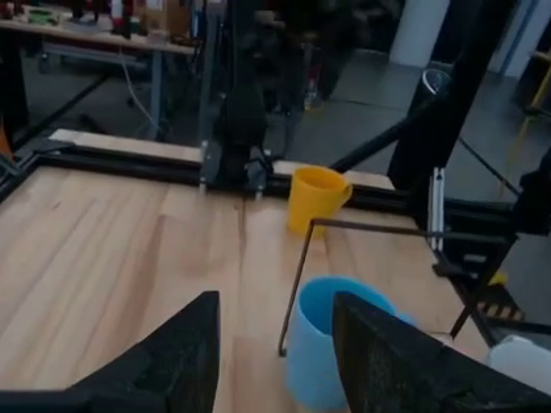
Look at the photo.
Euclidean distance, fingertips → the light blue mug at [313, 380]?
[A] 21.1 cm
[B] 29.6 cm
B
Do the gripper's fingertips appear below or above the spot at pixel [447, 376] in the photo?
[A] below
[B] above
B
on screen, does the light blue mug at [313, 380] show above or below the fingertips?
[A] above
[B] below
B
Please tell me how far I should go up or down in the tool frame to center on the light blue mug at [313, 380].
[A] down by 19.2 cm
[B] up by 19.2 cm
A
